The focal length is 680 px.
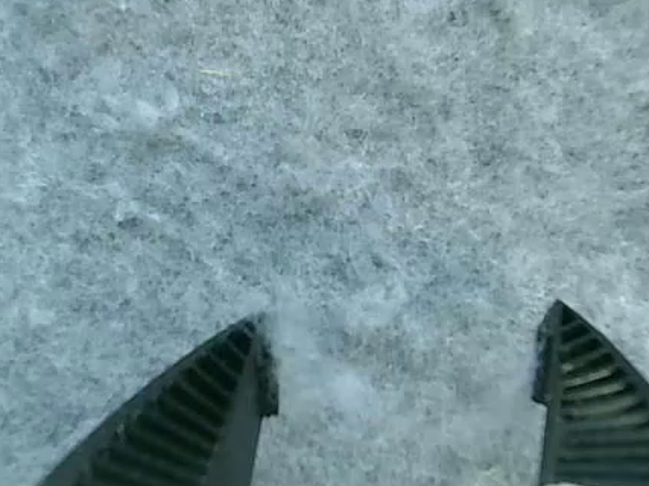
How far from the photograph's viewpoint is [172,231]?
13.2cm

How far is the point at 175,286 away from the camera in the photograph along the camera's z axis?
13.2cm

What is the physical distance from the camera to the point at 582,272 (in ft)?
0.43

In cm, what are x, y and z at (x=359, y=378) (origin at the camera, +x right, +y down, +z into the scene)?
(0.7, 2.6, 13.2)

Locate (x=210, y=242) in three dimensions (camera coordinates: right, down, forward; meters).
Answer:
(-0.022, 0.000, 0.132)

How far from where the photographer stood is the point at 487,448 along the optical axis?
0.431 ft

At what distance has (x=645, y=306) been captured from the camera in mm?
132

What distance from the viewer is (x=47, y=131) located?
132mm

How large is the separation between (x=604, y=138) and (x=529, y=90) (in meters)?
0.02

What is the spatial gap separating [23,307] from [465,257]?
85mm

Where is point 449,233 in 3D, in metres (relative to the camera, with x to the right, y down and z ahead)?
(0.024, -0.002, 0.132)

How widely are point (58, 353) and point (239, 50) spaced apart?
0.222ft

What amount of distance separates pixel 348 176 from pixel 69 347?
2.46 inches

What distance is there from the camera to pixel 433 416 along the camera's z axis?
13.1cm

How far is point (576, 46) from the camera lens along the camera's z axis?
13.3 centimetres

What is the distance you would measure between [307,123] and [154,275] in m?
0.04

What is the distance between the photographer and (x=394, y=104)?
0.435 ft

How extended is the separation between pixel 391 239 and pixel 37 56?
3.04 inches
